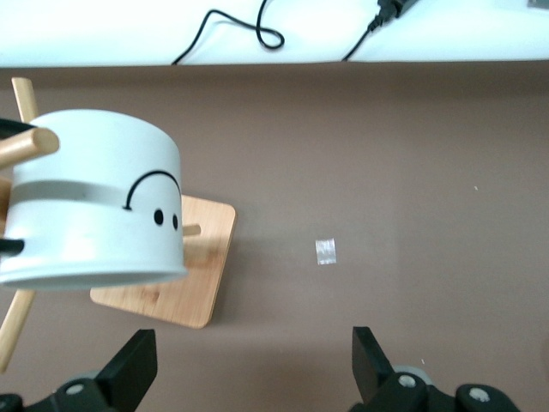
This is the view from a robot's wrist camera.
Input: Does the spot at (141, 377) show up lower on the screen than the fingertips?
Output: yes
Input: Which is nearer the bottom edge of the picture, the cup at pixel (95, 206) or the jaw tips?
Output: the jaw tips
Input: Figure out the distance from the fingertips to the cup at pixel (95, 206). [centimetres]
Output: 9.8 cm
